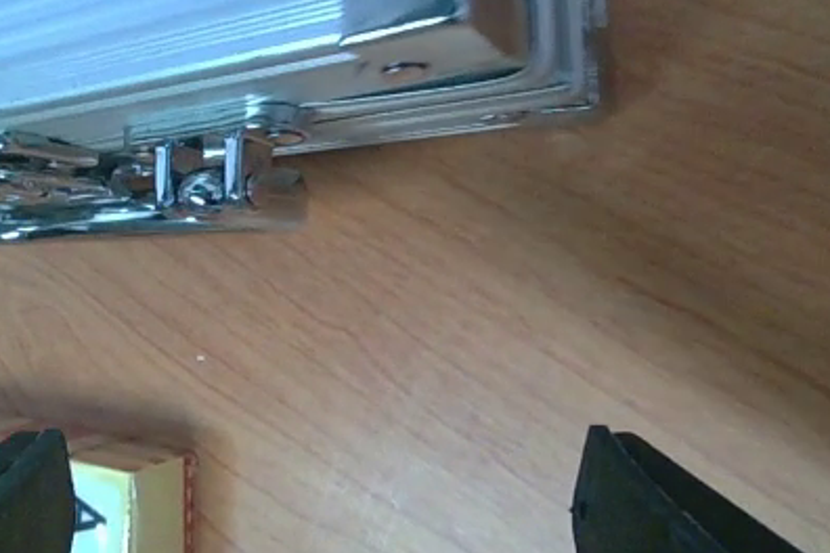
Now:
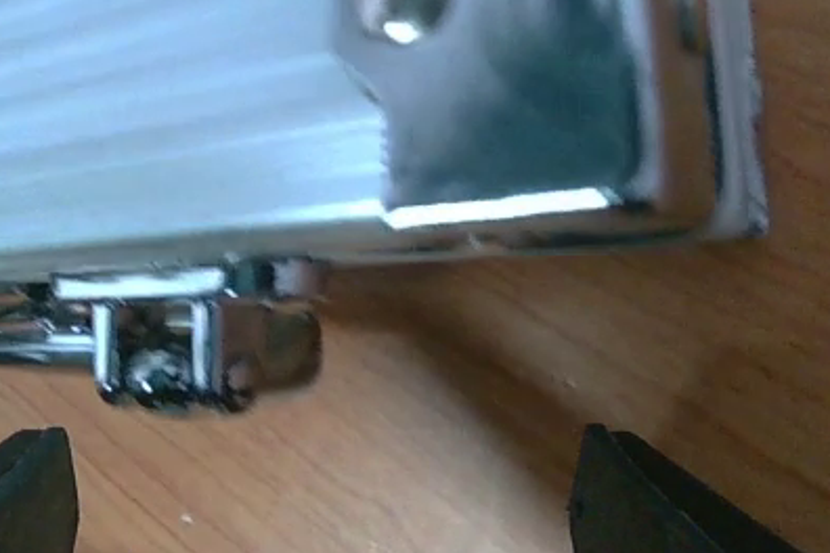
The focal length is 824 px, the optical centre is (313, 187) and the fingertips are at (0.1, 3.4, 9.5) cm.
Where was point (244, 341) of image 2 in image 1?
[258, 167]
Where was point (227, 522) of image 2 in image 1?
[231, 357]
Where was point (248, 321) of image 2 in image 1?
[259, 153]
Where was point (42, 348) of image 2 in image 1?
[95, 221]
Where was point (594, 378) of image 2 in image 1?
[498, 226]
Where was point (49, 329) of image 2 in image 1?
[106, 198]
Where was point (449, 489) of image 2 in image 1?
[399, 315]
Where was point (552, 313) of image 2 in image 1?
[470, 183]
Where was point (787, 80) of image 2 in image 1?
[626, 14]
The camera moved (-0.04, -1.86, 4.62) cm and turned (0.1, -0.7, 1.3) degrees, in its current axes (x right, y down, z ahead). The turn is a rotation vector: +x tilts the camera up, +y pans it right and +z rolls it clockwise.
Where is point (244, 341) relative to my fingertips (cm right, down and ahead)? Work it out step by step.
Same point in image 1: (258, 167)
Lens distortion: small
Corrected for the turn = (258, 167) rotated by (-0.1, 0.7, -1.3) degrees = (268, 170)
Shift in y = 170 − 341 = -171 px
Pixels from centre = 170 − 187 = -17 px
Depth = (focal length × move down − pixels from centre × move ahead) ÷ shift = (824 × (-1.86) − (-17) × 4.62) ÷ (-171) = (-1532.64 − (-78.54)) ÷ (-171) = -1454.1 ÷ (-171) = 8.5 cm
Right of the camera = (x − centre x) × depth ÷ focal length = (244 − 313) × 8.5 ÷ 824 = -0.7 cm
Down from the camera = (y − centre y) × depth ÷ focal length = (341 − 187) × 8.5 ÷ 824 = 1.6 cm
From the fingertips = (right, down, depth) − fingertips = (-0.7, 1.6, 8.5) − (0.1, 3.4, 9.5) = (-0.8, -1.8, -1.0) cm
Is that point where the fingertips would close? no
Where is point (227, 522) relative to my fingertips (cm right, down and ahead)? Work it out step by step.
Same point in image 1: (231, 357)
Lens distortion: small
Corrected for the turn = (231, 357) rotated by (-0.1, 0.7, -1.3) degrees = (245, 360)
Shift in y = 360 − 522 = -162 px
Pixels from centre = 360 − 187 = 173 px
Depth = (focal length × move down − pixels from centre × move ahead) ÷ shift = (824 × (-1.86) − 173 × 4.62) ÷ (-162) = (-1532.64 − 799.26) ÷ (-162) = -2331.9 ÷ (-162) = 14.4 cm
Right of the camera = (x − centre x) × depth ÷ focal length = (227 − 313) × 14.4 ÷ 824 = -1.5 cm
Down from the camera = (y − centre y) × depth ÷ focal length = (522 − 187) × 14.4 ÷ 824 = 5.9 cm
From the fingertips = (right, down, depth) − fingertips = (-1.5, 5.9, 14.4) − (0.1, 3.4, 9.5) = (-1.6, 2.5, 4.9) cm
Is that point where the fingertips would close? no
